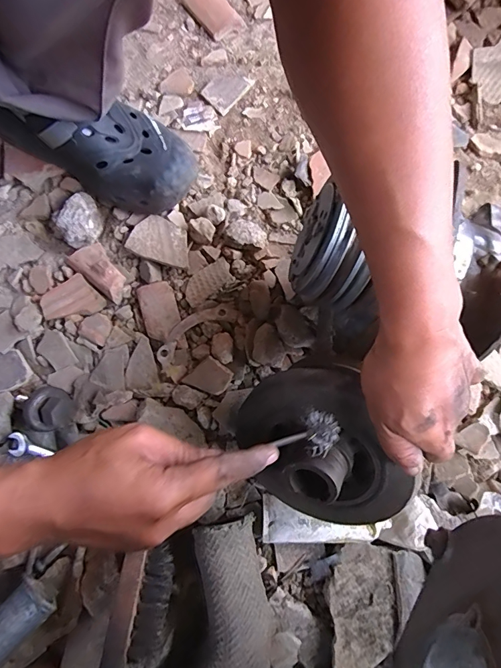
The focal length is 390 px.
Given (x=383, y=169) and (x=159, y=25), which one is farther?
(x=159, y=25)

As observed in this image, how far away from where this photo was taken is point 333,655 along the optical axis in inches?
14.64

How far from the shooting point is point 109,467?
0.23m

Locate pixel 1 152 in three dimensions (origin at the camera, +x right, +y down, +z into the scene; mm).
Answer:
(-325, -237, 512)

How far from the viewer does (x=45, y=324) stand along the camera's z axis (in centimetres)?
47.3

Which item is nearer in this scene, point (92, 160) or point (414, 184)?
point (414, 184)

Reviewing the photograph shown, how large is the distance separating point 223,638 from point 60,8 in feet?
1.61

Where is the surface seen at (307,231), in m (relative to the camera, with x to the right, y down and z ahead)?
(0.055, -0.100, 0.380)

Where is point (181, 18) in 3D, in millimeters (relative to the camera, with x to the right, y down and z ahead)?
(-101, -458, 568)

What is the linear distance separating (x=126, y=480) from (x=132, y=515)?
2.0 centimetres

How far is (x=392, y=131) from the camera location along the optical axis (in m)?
0.18

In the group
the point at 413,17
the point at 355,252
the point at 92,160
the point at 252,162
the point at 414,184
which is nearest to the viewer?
the point at 413,17

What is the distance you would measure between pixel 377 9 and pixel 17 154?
489 millimetres

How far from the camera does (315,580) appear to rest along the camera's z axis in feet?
1.33

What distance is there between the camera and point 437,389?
247 millimetres

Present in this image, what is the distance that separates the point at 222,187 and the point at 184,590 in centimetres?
47.0

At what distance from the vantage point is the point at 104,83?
346 millimetres

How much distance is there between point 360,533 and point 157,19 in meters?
0.72

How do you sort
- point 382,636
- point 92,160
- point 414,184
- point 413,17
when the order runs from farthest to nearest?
point 92,160
point 382,636
point 414,184
point 413,17

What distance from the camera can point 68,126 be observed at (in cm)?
42.8

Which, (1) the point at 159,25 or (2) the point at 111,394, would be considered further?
(1) the point at 159,25

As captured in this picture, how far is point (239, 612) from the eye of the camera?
0.35 metres

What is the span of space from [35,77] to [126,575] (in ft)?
1.56
